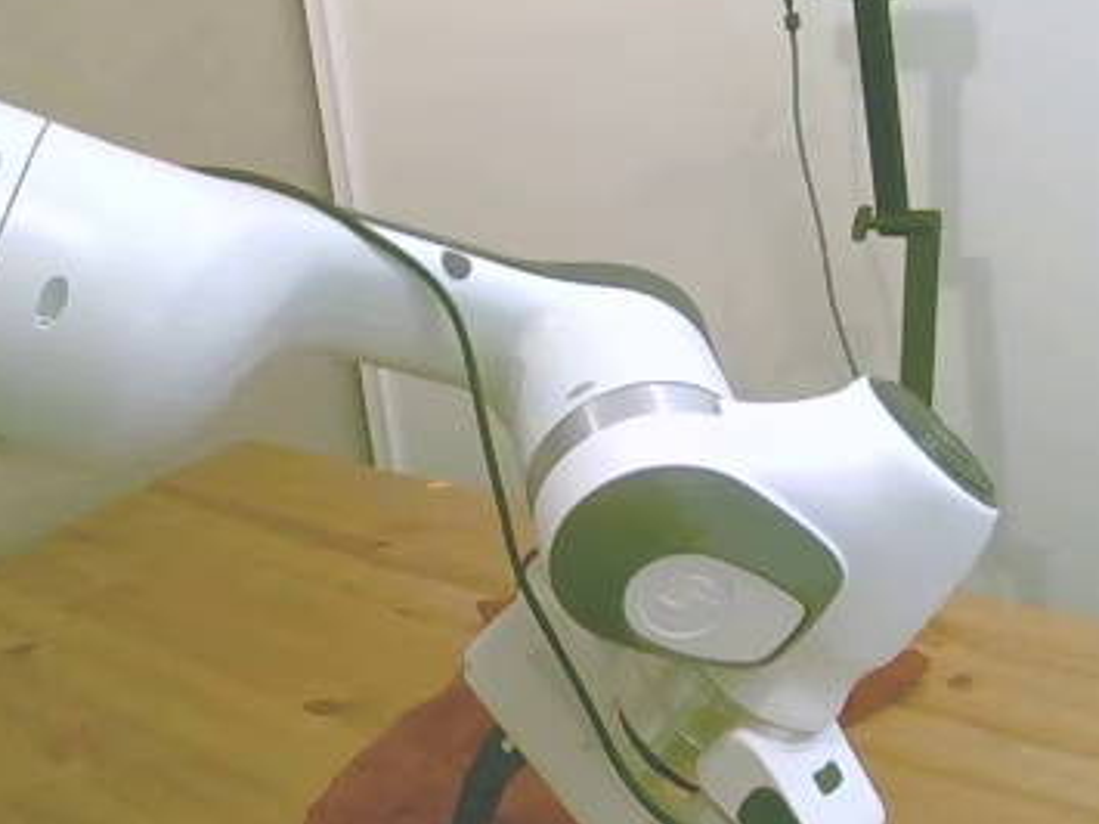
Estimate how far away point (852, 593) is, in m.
0.455
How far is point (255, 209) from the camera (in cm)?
42.1
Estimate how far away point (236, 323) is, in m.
0.389
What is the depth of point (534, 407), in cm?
48.9
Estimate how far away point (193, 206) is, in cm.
38.7
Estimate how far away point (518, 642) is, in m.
0.586
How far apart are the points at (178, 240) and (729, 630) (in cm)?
24.0
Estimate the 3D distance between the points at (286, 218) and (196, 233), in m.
0.065
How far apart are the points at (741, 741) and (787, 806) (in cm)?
3.0
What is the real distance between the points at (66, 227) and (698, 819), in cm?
37.6
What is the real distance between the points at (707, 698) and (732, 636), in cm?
6.7
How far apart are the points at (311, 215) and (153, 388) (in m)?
0.116
